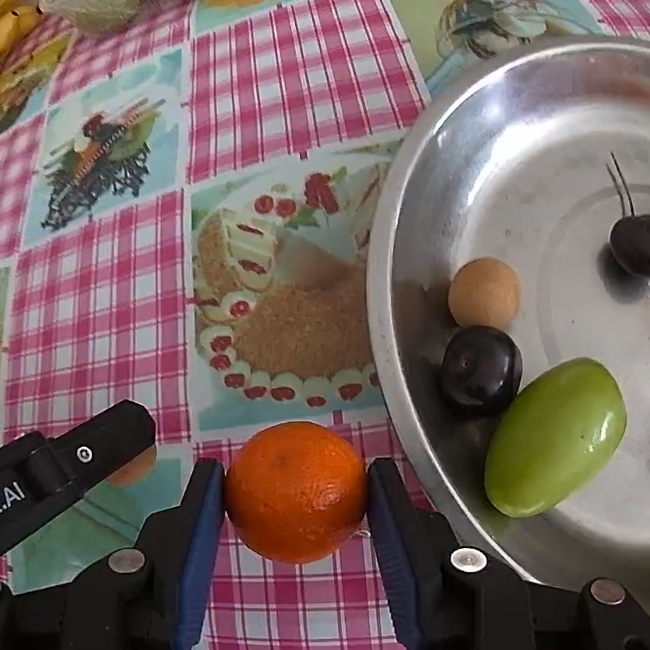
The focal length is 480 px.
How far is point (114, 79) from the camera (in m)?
0.277
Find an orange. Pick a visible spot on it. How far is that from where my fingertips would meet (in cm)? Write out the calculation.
Where the fingertips would meet: at (294, 480), depth: about 12.9 cm
Orange: at (294, 486), depth: about 10.9 cm
Ahead = object depth - fingertip depth = 10.9 - 12.9 = -2.0 cm
Right of the fingertips: about 0.0 cm
Down from the fingertips: about -0.4 cm
Distance = sqrt(ahead^2 + right^2 + down^2) = sqrt((-2.0)^2 + 0.0^2 + (-0.4)^2) = 2.0 cm
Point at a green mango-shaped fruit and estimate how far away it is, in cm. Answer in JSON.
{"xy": [563, 426], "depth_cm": 12.2}
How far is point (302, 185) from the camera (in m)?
0.207
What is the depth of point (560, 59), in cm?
15.1
